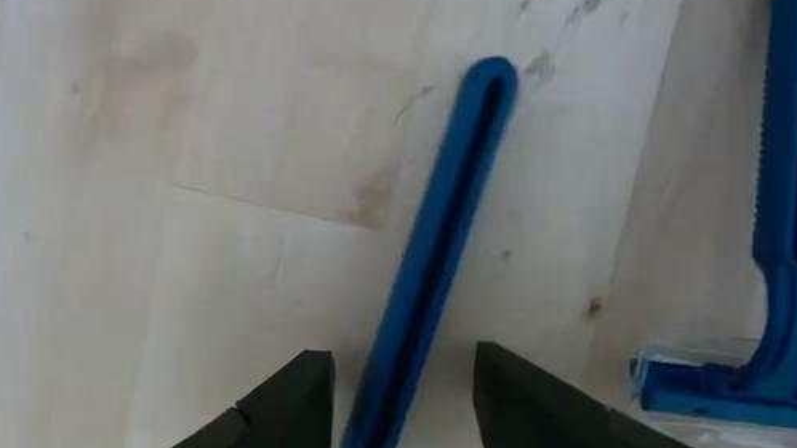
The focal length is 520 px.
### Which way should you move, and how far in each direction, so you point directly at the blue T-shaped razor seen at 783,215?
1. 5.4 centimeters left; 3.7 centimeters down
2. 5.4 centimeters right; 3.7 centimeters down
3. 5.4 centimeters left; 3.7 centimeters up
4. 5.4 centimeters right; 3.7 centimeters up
4

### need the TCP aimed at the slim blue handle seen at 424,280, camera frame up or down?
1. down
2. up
2

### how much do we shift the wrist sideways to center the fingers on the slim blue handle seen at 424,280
0.3 centimeters right.

